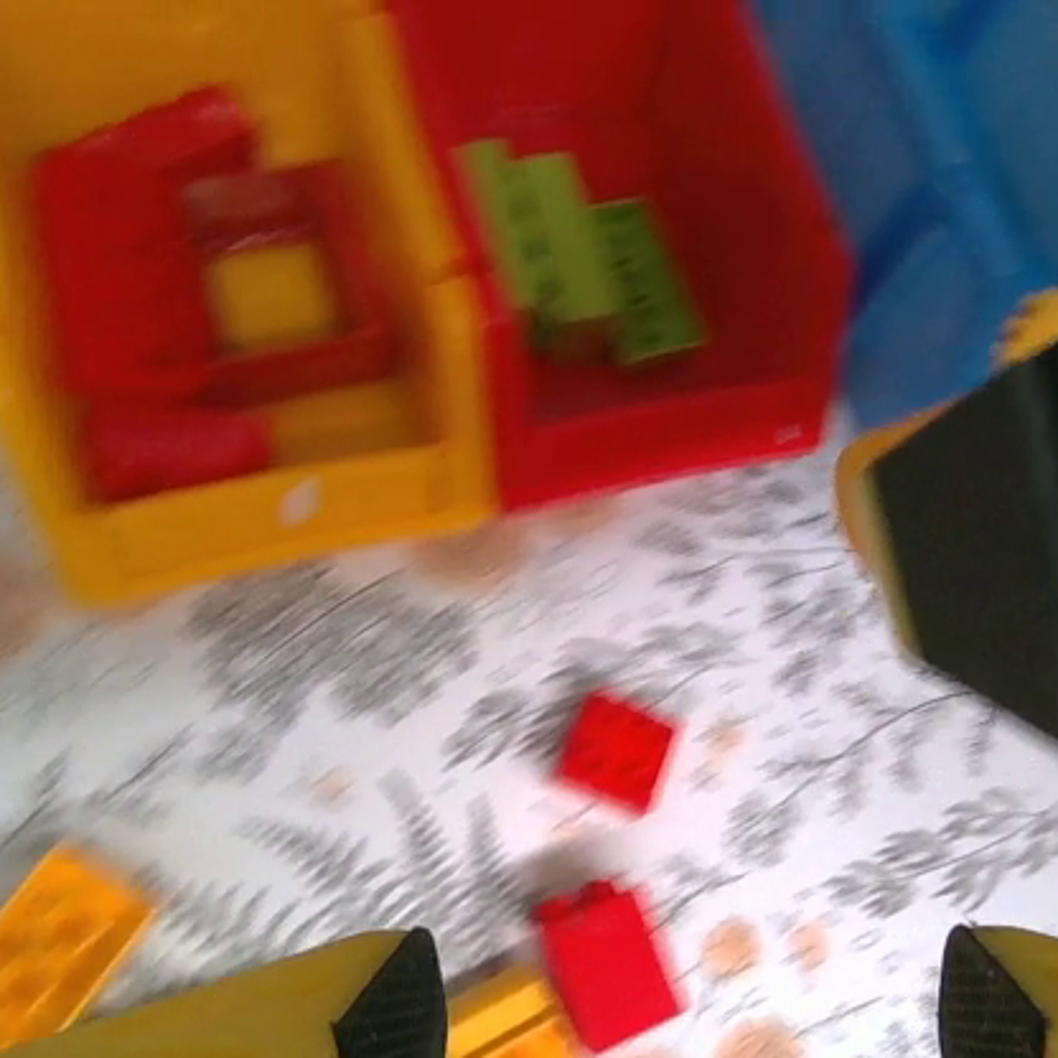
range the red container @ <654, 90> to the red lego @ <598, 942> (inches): 12
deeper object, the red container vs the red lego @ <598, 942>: red container
